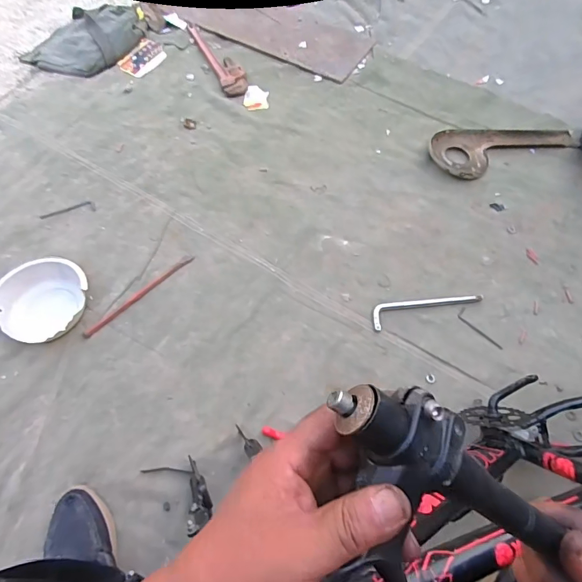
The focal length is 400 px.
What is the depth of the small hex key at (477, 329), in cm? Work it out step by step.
Opposite edges: (462, 307), (500, 350)
Real span across the view ≈ 12.4 cm
Apparent span = √((500 − 462)² + (350 − 307)²) = 57 px
Distance from the camera = focal length × real span / apparent span = 400 × 12.4 / 57 = 87.0 cm
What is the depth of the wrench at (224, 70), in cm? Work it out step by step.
Opposite edges: (191, 23), (234, 97)
Real span across the view ≈ 26.9 cm
Apparent span = √((234 − 191)² + (97 − 23)²) = 86 px
Distance from the camera = focal length × real span / apparent span = 400 × 26.9 / 86 = 125.1 cm
